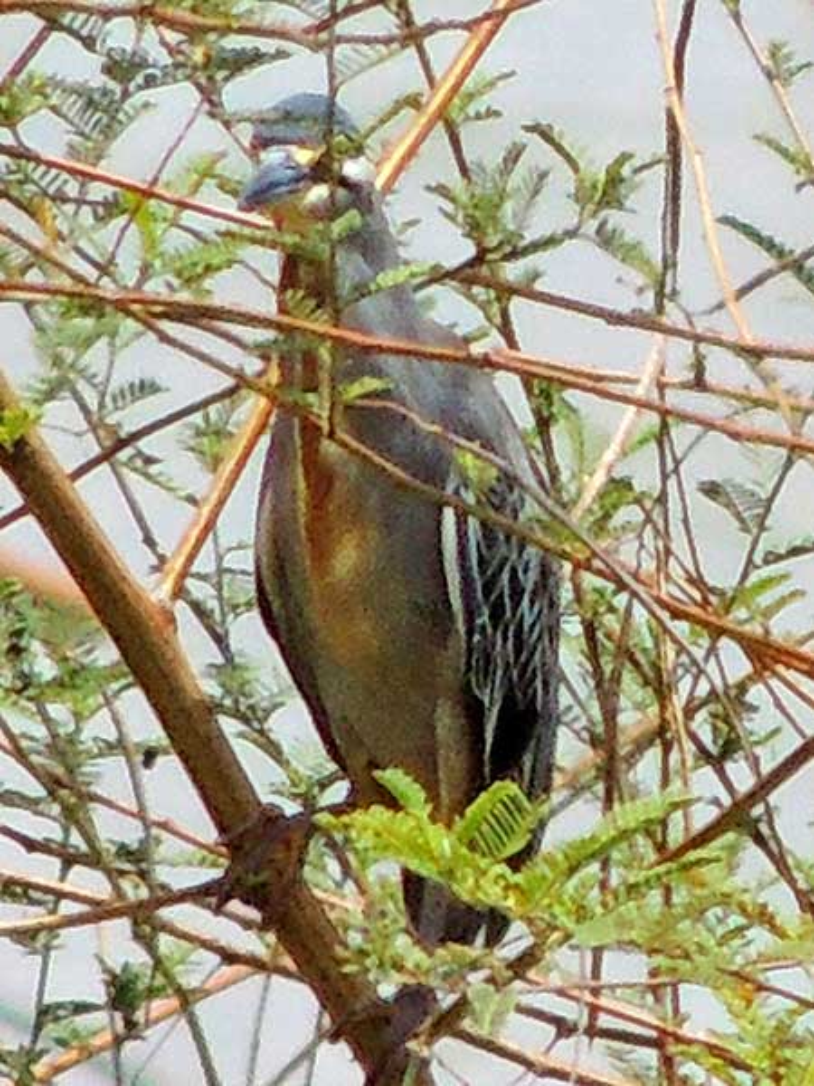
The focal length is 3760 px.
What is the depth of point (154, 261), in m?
1.11
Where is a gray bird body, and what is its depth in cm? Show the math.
Pixel: (409, 572)
Opposite edges: (355, 192), (469, 936)
Apparent size = √((469 − 355)² + (936 − 192)²) = 753 px
Physical size ≈ 32.0 cm
Distance = focal length × physical size ÷ apparent size = 3760 × 32.0 ÷ 753 = 159.8 cm
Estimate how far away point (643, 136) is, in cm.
205.6
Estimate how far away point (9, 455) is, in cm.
114.7
